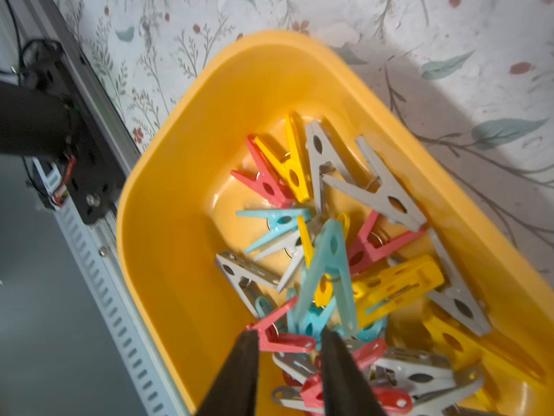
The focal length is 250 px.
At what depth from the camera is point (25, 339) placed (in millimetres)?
355

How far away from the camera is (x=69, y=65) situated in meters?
0.27

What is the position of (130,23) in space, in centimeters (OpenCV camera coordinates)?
(-14.1, -16.6, 24.4)

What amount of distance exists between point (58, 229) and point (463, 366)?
40.7 centimetres

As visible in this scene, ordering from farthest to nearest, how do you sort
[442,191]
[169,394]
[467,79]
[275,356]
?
[169,394] → [275,356] → [467,79] → [442,191]

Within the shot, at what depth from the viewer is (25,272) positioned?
34.6 centimetres

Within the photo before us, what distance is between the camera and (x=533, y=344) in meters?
0.11

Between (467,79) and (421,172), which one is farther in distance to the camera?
(467,79)

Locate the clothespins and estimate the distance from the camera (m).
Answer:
(377, 205), 0.135 m

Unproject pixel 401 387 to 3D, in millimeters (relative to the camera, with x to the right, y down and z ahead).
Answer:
(65, 86, 125)

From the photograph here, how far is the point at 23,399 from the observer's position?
1.200 ft

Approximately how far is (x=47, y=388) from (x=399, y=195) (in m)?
0.47

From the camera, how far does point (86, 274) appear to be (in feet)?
0.94

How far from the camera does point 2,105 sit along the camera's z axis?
217 millimetres

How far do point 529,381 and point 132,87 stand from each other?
350 millimetres

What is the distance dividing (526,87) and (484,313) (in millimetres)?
111

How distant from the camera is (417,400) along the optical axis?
0.404 feet

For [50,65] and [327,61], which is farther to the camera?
[50,65]
